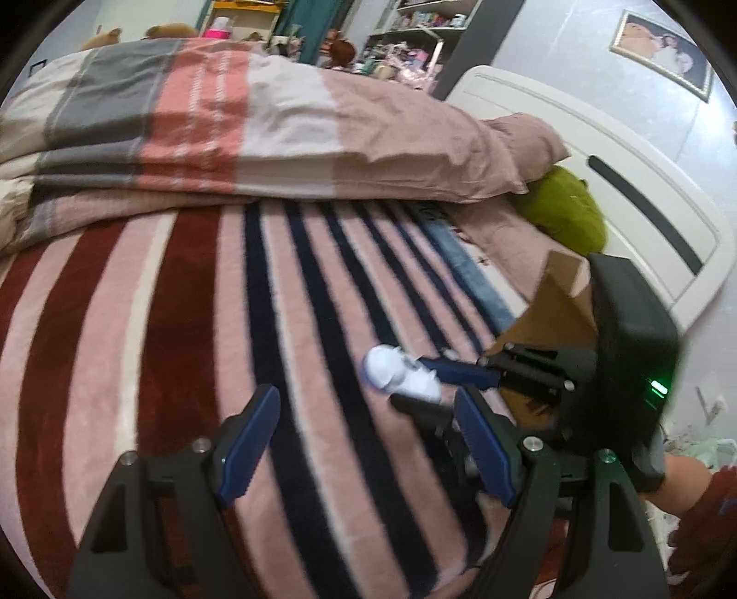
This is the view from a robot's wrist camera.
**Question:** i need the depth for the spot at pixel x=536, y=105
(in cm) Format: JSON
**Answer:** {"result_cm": 75.7}

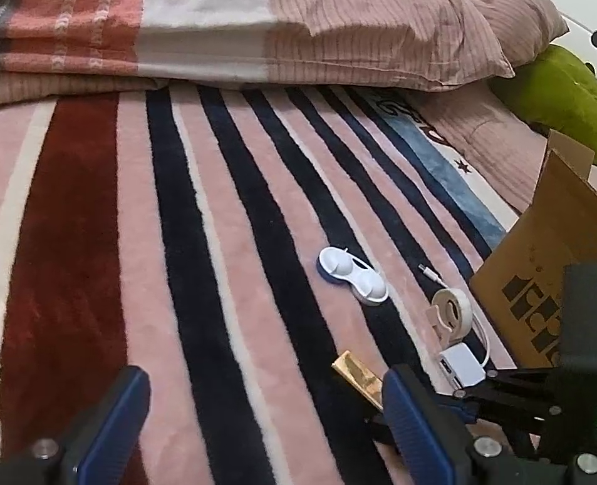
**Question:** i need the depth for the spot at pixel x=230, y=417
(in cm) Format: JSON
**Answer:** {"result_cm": 18.8}

